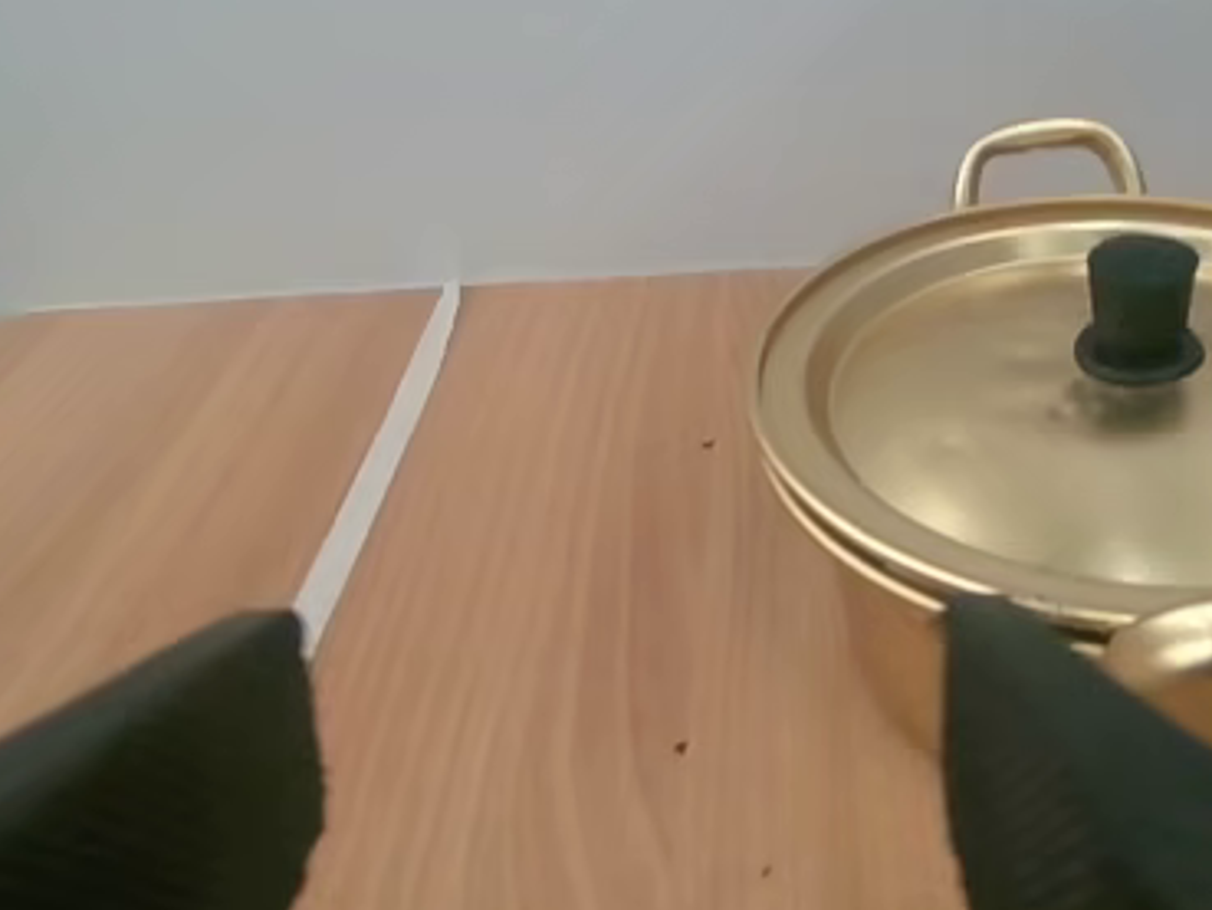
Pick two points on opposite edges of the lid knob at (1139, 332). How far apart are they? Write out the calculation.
Real size ≈ 3.2 cm
Edge pixels: (1139, 234), (1139, 386)
Apparent size = 386 − 234 = 152 px
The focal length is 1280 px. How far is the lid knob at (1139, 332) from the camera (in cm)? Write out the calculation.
Distance = focal length × real size ÷ apparent size = 1280 × 3.2 ÷ 152 = 26.9 cm
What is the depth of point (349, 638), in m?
0.33
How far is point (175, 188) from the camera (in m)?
0.49
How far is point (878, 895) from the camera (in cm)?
25.6
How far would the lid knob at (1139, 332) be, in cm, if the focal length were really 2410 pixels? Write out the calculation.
Distance = focal length × real size ÷ apparent size = 2410 × 3.2 ÷ 152 = 50.7 cm
